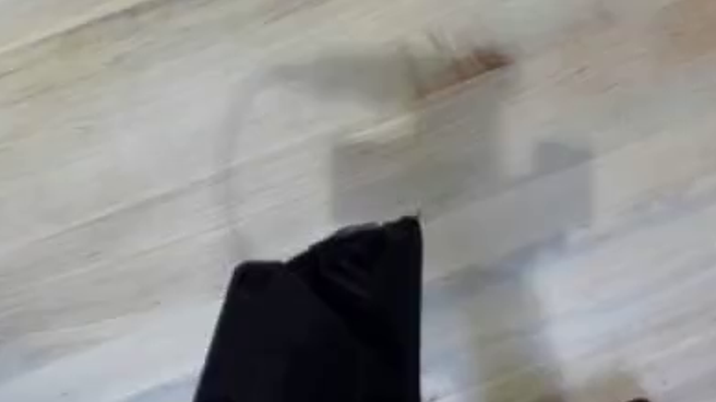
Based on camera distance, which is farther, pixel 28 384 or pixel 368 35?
pixel 28 384

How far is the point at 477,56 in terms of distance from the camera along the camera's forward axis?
50.4 centimetres

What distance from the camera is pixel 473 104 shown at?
508 mm

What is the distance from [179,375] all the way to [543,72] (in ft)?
1.202

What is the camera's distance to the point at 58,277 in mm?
538

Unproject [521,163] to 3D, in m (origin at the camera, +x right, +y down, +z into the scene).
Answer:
(0.127, -0.029, 0.511)

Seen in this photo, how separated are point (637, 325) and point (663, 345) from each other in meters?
0.027

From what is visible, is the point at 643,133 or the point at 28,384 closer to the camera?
the point at 643,133

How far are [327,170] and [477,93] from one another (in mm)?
129

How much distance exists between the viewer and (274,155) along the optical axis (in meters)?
0.520

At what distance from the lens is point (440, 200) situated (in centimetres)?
51.7

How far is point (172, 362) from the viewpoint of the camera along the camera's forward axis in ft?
1.775

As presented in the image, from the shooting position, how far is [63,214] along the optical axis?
533 mm

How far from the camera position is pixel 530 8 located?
49.8 centimetres

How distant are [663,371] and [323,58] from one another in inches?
14.39

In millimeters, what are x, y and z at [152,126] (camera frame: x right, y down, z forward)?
(-154, -57, 522)

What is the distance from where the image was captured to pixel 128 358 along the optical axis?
1.779ft

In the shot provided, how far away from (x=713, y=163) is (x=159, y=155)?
42.8 cm

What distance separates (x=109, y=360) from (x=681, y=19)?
1.686ft

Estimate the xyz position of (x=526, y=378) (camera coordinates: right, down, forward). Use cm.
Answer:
(13.5, 14.2, 52.8)
